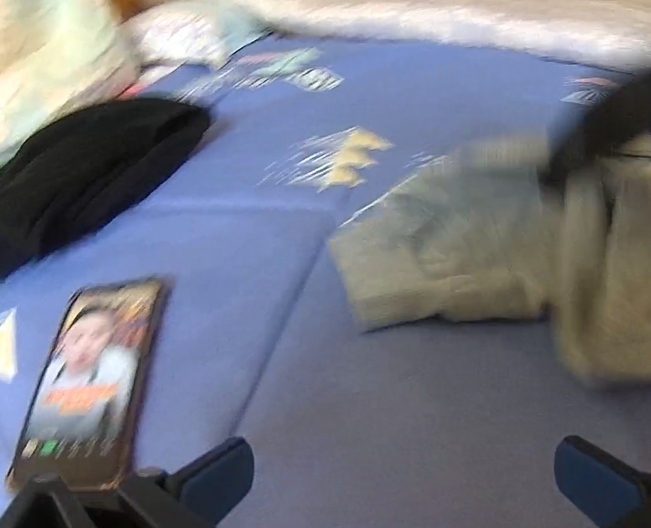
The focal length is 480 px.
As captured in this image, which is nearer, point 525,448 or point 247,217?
point 525,448

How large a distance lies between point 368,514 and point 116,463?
0.124 metres

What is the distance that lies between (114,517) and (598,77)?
87.6 cm

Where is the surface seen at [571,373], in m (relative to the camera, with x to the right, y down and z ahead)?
(0.126, 0.055, 0.219)

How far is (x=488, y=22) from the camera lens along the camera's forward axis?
0.800 metres

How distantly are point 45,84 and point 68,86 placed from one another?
0.042m

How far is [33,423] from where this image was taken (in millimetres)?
224

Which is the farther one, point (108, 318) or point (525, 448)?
point (108, 318)

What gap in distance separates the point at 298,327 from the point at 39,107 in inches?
21.79

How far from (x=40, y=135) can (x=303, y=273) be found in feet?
1.164

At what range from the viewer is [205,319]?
0.285 meters

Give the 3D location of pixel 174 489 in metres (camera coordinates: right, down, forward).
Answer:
(-0.035, 0.048, 0.094)

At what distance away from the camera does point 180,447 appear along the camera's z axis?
0.211m

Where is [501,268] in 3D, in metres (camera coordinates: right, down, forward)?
(0.094, 0.001, 0.247)

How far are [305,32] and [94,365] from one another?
0.886m

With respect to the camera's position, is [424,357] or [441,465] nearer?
[441,465]

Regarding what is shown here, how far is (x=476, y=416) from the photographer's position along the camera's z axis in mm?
206

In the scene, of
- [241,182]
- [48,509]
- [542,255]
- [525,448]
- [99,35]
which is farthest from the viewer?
[99,35]

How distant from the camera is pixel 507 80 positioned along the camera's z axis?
0.645 meters

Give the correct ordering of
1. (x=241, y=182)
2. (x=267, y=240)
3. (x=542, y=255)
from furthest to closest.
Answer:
1. (x=241, y=182)
2. (x=267, y=240)
3. (x=542, y=255)

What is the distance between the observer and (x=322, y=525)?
0.563 ft

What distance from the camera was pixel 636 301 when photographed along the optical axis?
185mm

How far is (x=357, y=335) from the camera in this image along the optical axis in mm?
258
